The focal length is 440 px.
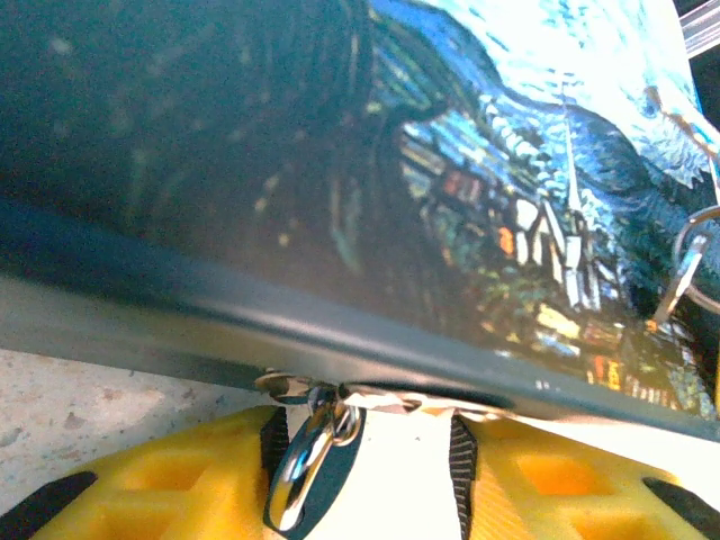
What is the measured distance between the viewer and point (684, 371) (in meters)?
0.07

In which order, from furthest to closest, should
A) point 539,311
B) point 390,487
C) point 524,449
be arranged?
point 390,487 → point 524,449 → point 539,311

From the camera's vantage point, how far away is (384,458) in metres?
0.12

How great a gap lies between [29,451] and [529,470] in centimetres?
8.4

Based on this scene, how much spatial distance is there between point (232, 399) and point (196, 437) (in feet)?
0.07

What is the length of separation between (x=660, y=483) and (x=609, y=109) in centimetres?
5.7

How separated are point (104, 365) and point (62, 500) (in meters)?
0.03

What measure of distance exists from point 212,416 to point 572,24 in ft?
0.33

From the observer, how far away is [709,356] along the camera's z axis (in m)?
0.07

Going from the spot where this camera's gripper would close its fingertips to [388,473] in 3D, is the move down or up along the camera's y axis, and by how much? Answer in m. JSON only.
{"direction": "down", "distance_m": 0.022}

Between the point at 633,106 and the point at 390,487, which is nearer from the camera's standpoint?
the point at 633,106

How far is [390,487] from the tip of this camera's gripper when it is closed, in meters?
0.04

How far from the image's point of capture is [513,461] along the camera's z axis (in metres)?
0.07

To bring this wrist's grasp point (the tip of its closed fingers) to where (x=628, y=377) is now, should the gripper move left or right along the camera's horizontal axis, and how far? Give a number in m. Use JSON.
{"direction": "right", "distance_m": 0.032}

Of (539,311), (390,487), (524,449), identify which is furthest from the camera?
(390,487)

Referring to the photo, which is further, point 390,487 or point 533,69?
point 390,487

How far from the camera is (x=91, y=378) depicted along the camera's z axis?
0.08m

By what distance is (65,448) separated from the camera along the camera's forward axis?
0.253 feet

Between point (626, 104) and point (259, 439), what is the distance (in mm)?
87

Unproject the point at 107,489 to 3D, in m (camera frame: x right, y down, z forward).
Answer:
(-0.035, 0.030, 0.060)

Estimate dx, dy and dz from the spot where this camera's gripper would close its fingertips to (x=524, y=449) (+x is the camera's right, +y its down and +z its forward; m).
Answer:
(0.026, -0.005, -0.022)

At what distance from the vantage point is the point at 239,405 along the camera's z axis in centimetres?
9.8

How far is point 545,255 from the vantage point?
0.161 feet

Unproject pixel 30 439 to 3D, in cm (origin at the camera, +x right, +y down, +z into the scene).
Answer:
(-5.7, 2.9, 7.5)

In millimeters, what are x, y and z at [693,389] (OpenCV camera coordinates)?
(50, 18, 65)

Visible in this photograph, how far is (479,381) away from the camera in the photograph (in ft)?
0.13
